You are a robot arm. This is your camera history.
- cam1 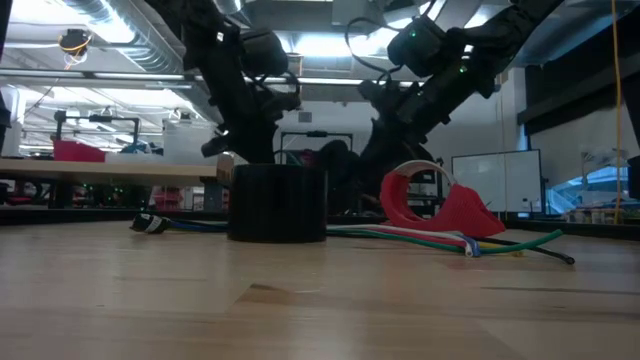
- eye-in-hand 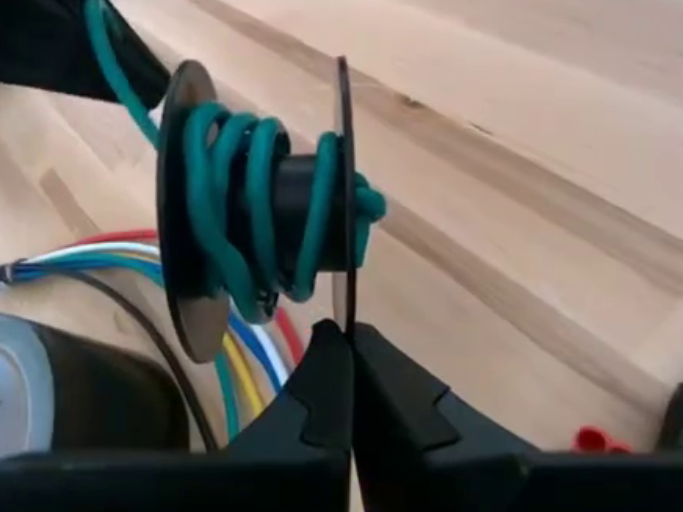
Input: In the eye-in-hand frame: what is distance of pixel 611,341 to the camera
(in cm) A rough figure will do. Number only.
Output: 18
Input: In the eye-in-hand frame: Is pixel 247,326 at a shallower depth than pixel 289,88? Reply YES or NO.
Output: YES.
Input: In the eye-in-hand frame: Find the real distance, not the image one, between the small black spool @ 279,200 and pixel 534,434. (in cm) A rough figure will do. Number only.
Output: 12
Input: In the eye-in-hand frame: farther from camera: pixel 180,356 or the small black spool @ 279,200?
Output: pixel 180,356
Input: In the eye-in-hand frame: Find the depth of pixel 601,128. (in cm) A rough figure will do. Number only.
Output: 20
